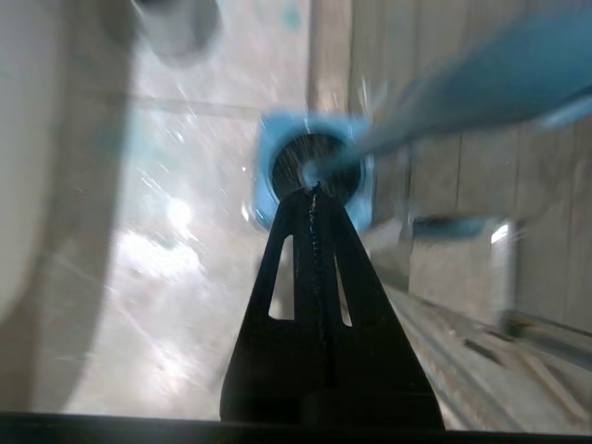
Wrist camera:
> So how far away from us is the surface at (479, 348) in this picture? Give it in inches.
About 21.0 in.
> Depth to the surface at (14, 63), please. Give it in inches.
Approximately 14.8 in.
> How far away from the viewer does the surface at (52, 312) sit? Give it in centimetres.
Somewhere near 46.4 cm.
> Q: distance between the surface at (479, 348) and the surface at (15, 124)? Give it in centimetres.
It's about 60.0 cm.
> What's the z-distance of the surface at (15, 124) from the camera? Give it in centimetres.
Approximately 39.0 cm.
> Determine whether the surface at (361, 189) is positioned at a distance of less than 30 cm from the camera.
no
